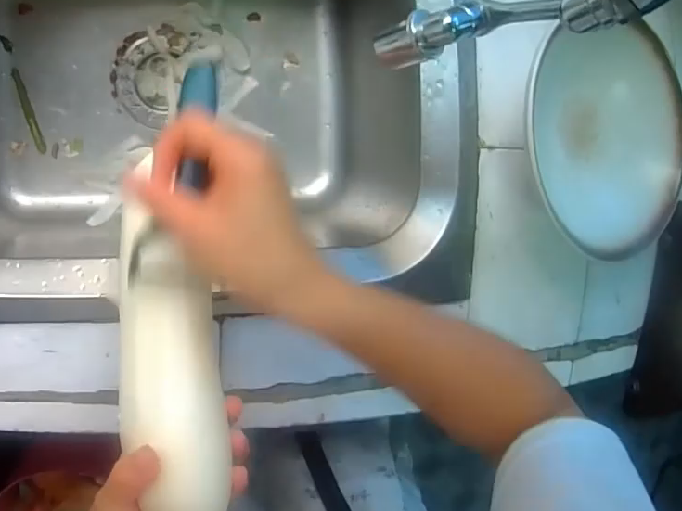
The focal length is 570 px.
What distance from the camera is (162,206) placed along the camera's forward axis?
11.95 inches

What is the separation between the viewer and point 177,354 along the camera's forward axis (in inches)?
13.04

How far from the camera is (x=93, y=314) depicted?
1.339 feet

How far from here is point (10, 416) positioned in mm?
406

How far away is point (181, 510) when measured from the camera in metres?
0.293

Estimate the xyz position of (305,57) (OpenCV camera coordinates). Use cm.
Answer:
(-3.2, -22.5, 63.3)

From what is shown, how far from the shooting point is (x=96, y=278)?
0.411 meters

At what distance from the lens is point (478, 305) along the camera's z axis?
1.716 ft

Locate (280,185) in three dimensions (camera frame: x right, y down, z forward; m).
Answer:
(-0.032, -0.038, 0.306)

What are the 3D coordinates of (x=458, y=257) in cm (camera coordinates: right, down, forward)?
(10.5, 0.2, 50.0)

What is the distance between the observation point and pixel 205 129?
0.298m

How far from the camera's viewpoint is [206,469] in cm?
30.8
